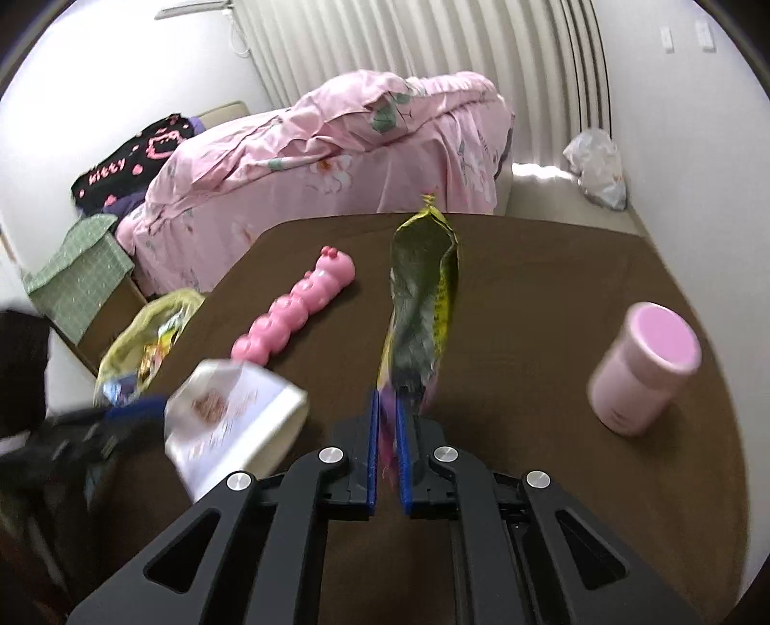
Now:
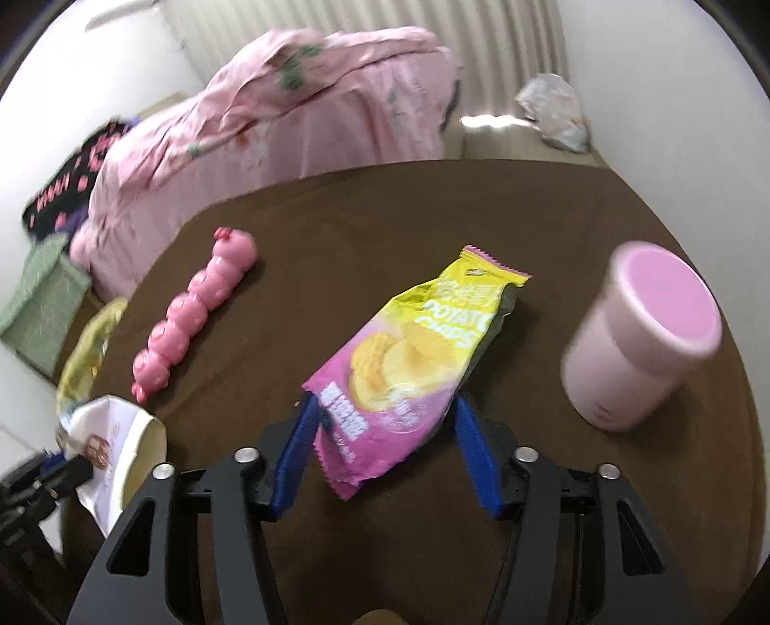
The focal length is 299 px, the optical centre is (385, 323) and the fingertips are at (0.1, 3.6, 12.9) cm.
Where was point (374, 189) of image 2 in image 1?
[450, 236]
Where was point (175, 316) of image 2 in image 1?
[281, 312]
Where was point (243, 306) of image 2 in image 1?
[340, 316]
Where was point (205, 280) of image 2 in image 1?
[311, 287]
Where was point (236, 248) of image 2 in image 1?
[342, 266]
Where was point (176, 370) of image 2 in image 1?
[273, 360]
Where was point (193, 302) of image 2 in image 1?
[297, 304]
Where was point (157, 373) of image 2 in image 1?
[260, 357]
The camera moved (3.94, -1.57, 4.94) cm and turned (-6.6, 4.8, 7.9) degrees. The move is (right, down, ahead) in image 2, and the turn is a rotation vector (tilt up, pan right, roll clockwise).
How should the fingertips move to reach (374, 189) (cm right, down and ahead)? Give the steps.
In image 1: (450, 236)
Lens distortion: too large to triangulate
Estimated depth ≈ 25.3 cm
Right of the camera ≈ -1.0 cm
Down from the camera ≈ -12.2 cm
From the fingertips = (right, down, depth) − fingertips = (-1.0, -12.2, 25.3) − (0.1, 3.6, 12.9) = (-1.1, -15.8, 12.4) cm
Between the fingers? no
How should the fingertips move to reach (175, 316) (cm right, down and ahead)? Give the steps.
In image 1: (281, 312)
Lens distortion: too large to triangulate
Estimated depth ≈ 16.5 cm
Right of the camera ≈ -14.2 cm
Down from the camera ≈ -0.5 cm
From the fingertips = (right, down, depth) − fingertips = (-14.2, -0.5, 16.5) − (0.1, 3.6, 12.9) = (-14.3, -4.1, 3.6) cm
Between the fingers? no
